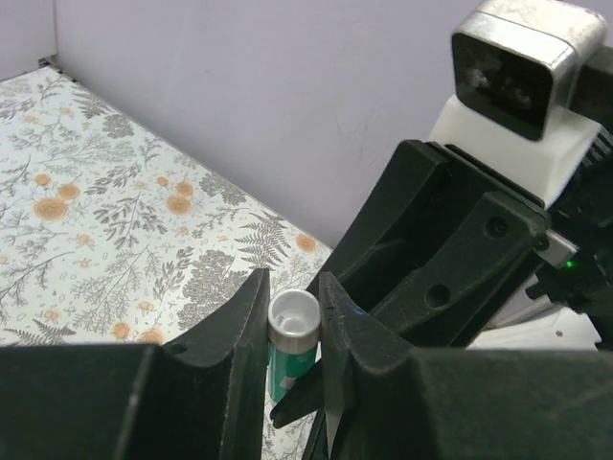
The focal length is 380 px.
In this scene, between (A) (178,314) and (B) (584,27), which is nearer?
(B) (584,27)

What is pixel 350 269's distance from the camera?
0.529ft

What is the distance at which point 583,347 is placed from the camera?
40.7 cm

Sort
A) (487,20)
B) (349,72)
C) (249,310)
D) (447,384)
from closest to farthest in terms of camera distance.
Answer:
(447,384)
(249,310)
(487,20)
(349,72)

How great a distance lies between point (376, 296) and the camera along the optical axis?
0.551 ft

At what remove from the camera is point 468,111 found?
16.1 centimetres

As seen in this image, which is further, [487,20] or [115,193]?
[115,193]

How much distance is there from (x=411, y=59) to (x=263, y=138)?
0.277m

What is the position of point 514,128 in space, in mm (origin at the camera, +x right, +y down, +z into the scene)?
(85, -41, 146)

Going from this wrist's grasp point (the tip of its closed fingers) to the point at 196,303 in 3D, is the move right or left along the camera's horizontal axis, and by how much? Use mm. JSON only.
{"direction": "left", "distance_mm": 145}

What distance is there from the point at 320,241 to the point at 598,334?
1.521ft

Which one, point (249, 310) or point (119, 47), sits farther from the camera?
point (119, 47)

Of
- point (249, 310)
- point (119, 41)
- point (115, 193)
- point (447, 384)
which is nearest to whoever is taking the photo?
point (447, 384)

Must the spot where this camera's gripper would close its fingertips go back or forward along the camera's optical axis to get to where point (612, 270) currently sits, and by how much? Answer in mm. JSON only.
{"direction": "forward", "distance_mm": 71}

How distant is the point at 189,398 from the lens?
3.9 cm

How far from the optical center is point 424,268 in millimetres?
146

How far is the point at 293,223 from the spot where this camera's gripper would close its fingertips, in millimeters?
611

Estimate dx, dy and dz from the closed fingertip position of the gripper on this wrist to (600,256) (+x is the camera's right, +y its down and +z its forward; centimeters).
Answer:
(18.1, -0.4, 7.2)

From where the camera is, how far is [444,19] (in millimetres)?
474

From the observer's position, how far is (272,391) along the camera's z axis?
152mm

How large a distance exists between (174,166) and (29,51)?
1.088 feet

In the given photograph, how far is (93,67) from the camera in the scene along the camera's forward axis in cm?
70.7

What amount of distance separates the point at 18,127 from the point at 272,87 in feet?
1.327

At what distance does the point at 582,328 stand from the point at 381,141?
1.197 ft

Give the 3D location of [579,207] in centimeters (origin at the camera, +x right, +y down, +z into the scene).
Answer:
(14.6, -1.3, 19.2)

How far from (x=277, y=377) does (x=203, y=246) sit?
48.4 cm

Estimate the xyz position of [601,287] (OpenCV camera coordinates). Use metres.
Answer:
(0.183, 0.032, 0.224)
